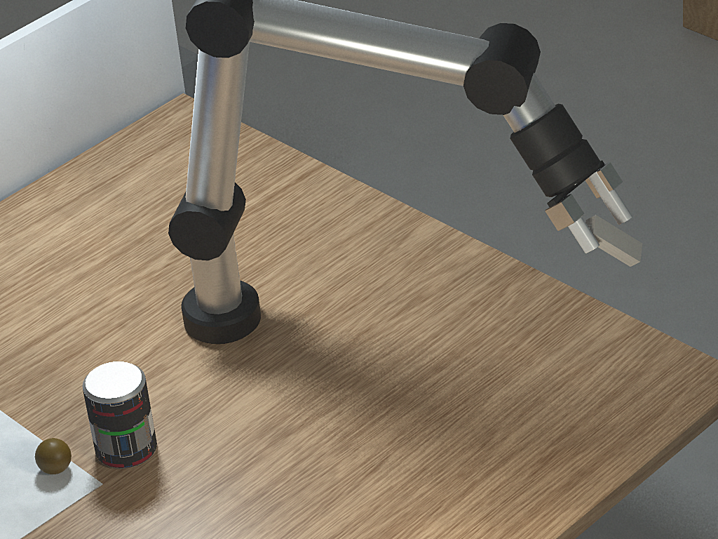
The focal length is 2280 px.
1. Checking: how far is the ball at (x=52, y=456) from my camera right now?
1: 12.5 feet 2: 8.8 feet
2
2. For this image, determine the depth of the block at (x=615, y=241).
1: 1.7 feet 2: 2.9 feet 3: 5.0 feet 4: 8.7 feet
4
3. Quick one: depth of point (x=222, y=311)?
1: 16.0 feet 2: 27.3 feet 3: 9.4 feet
3
